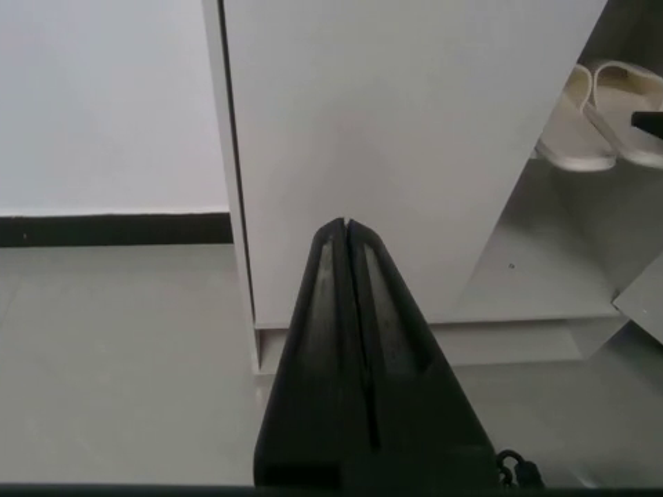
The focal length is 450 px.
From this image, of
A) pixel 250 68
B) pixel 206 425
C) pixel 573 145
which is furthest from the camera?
pixel 206 425

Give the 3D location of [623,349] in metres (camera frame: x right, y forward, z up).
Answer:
(0.343, 0.543, -0.120)

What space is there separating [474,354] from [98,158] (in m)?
0.47

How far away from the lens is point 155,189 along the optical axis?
0.52 metres

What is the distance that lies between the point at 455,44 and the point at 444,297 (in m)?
0.23

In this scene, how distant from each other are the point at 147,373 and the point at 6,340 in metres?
0.17

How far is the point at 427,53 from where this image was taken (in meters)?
0.23

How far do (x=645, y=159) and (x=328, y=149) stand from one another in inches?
9.47

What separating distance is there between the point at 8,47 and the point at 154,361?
33.3cm

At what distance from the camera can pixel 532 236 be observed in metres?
0.49

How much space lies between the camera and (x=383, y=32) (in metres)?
0.22

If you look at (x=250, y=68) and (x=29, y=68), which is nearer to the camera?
(x=250, y=68)

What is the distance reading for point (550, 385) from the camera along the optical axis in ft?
1.68

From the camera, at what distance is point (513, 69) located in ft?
0.79

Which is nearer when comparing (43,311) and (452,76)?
(452,76)

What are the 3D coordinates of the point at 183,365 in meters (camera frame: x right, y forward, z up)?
(-0.162, 0.483, -0.127)

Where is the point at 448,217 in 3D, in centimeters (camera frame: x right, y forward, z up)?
(8.1, 32.1, 2.2)

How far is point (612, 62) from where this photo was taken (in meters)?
0.37

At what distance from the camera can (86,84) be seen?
0.42 meters

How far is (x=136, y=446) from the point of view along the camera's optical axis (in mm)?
430

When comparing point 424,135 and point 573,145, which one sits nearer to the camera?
point 424,135

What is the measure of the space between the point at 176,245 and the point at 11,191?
192mm

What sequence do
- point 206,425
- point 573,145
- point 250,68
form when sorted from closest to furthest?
point 250,68 < point 573,145 < point 206,425
